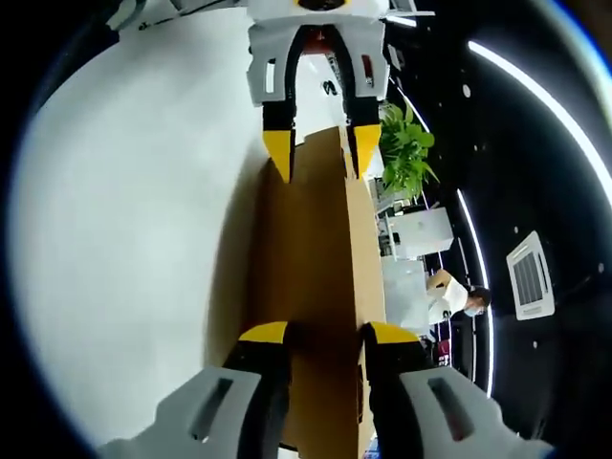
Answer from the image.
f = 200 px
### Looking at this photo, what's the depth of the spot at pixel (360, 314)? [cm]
10.9 centimetres

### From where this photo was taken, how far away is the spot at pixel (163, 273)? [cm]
9.3 centimetres

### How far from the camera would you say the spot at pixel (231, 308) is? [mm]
139 millimetres

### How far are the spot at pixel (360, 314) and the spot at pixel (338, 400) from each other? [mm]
54 millimetres

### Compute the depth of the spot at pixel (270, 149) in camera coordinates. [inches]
5.5 inches

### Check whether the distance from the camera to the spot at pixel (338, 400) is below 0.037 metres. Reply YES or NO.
NO

